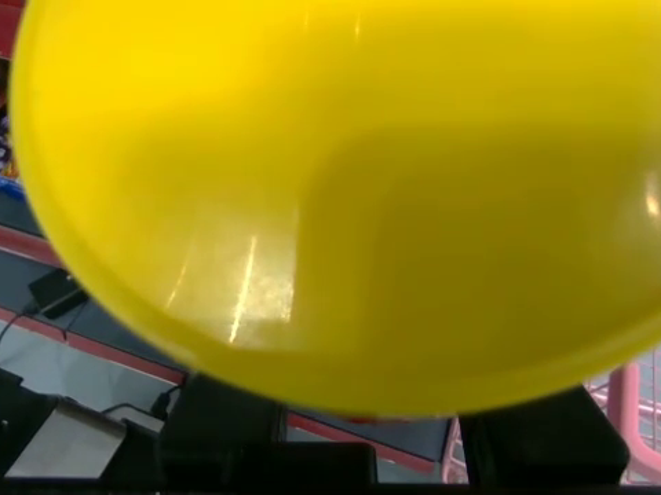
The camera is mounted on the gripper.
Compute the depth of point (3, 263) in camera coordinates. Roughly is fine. Approx. 112 cm.
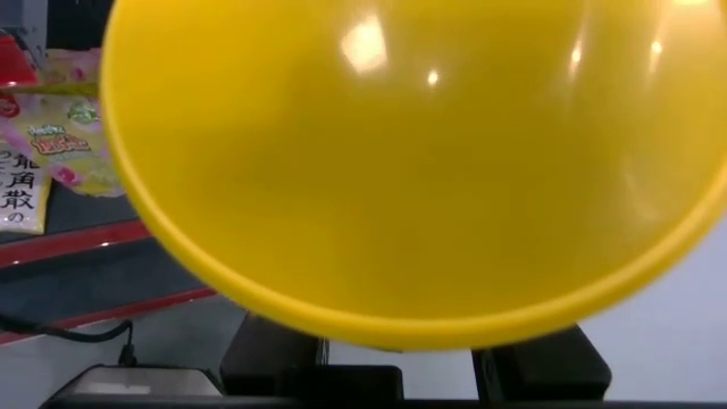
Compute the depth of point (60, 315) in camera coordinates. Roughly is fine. Approx. 97 cm.
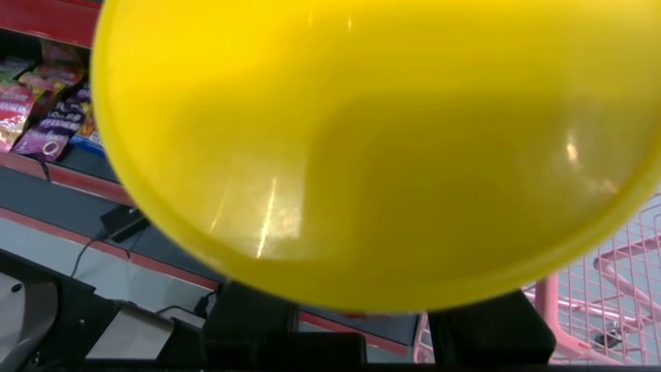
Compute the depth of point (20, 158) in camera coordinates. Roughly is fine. Approx. 73 cm.
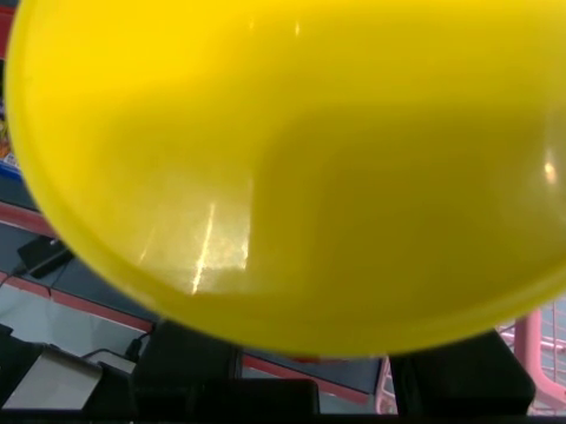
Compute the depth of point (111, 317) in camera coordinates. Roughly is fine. Approx. 103 cm.
